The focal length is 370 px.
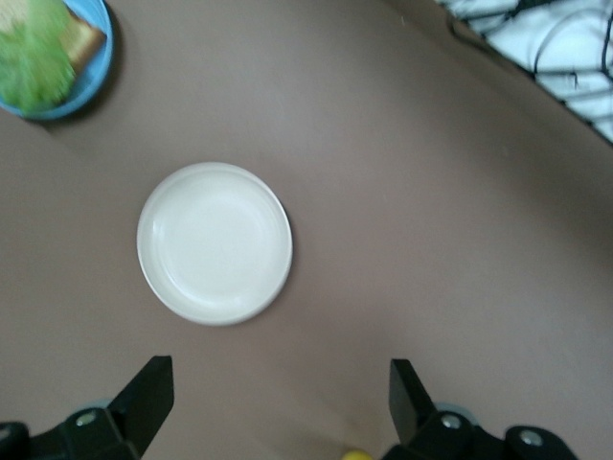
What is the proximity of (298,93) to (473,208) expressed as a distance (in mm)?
267

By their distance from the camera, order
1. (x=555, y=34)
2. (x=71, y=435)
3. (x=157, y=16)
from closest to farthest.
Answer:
(x=71, y=435) < (x=555, y=34) < (x=157, y=16)

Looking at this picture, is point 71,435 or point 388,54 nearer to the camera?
point 71,435

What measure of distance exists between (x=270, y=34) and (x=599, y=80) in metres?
0.40

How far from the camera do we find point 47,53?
1.500 ft

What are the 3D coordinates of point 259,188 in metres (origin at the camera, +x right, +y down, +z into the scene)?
(-0.063, -0.055, 0.469)

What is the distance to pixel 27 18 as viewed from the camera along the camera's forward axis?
1.469 ft

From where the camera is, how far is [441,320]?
47.0 cm

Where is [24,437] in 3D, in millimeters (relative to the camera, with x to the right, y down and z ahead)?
(-81, 59, 105)

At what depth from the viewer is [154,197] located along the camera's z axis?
476 mm

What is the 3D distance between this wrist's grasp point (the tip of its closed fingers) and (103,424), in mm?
76

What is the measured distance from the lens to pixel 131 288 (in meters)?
0.51

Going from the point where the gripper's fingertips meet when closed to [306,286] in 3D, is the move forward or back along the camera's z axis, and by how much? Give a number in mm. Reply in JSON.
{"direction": "forward", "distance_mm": 320}

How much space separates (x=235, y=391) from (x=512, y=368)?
0.36 m

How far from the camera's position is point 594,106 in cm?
43.7

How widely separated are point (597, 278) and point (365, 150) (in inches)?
12.88

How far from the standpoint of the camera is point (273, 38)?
0.48m

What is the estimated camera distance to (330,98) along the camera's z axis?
475mm

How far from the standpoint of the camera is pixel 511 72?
18.00 inches

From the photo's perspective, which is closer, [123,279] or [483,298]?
[483,298]

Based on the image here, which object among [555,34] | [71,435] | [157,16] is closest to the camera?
[71,435]

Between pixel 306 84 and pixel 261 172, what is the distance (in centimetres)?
12.6

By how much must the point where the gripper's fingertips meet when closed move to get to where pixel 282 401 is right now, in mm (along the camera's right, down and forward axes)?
(-25, 166, 327)

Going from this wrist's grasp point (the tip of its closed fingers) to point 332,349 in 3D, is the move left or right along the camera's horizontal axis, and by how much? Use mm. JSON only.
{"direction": "right", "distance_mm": 42}

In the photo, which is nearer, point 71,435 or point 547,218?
point 71,435

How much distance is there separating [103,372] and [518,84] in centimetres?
66.6

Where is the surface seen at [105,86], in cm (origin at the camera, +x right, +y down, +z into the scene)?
(-27.7, -19.7, 50.0)
